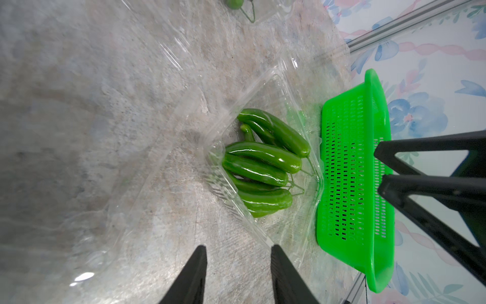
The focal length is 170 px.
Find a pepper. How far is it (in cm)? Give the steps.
Location: (267, 153)
Edges: (231, 143), (301, 165)
Apparent size = sqrt((301 - 231)^2 + (165 - 143)^2) = 73 px
Real size ≈ 8.3 cm
Depth = focal length * real size / apparent size = 170 * 8.3 / 73 = 19.3 cm
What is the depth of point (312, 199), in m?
0.337
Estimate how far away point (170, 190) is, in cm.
14.9
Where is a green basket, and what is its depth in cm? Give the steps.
Location: (355, 215)
Edges: (355, 86), (355, 268)
Apparent size = 268 - 86 = 182 px
Real size ≈ 30.0 cm
Depth = focal length * real size / apparent size = 170 * 30.0 / 182 = 28.0 cm
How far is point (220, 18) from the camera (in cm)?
19.8
